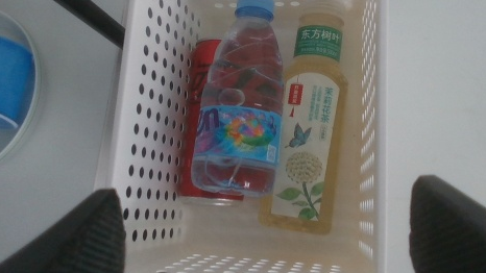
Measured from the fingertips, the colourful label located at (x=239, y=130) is 0.211 metres away.
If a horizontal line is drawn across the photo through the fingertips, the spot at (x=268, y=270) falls below it.
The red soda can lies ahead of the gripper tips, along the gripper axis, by 0.315 metres.
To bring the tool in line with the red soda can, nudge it left.
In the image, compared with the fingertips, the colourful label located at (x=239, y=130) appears higher.
